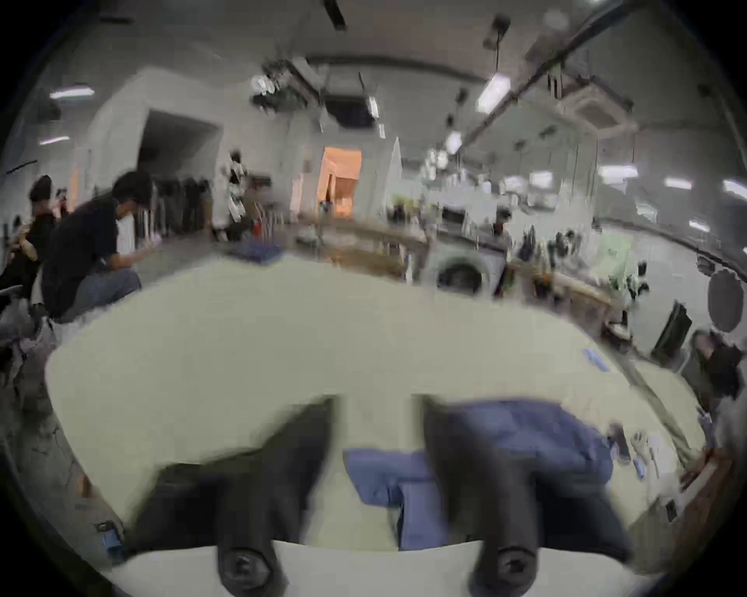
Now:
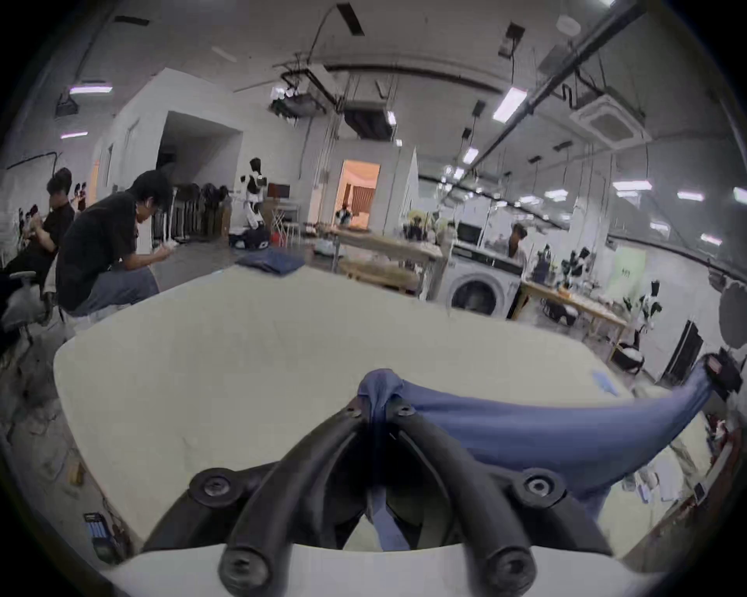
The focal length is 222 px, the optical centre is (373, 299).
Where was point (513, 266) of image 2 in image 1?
[498, 248]
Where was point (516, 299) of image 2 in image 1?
[502, 279]
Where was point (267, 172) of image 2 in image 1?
[247, 164]
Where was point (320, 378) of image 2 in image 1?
[307, 366]
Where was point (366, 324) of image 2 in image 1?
[352, 309]
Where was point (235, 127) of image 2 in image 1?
[216, 122]
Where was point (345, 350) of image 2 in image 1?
[331, 337]
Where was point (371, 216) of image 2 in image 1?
[354, 203]
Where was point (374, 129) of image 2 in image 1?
[356, 119]
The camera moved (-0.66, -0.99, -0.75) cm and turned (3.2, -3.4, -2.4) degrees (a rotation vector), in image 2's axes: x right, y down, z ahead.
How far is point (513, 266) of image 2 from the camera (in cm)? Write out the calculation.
Same point in image 1: (498, 248)
Lens distortion: too large to triangulate
Depth by eye ≈ 138.9 cm
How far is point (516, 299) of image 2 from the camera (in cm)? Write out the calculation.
Same point in image 1: (502, 279)
Lens distortion: too large to triangulate
Depth by eye ≈ 154.7 cm
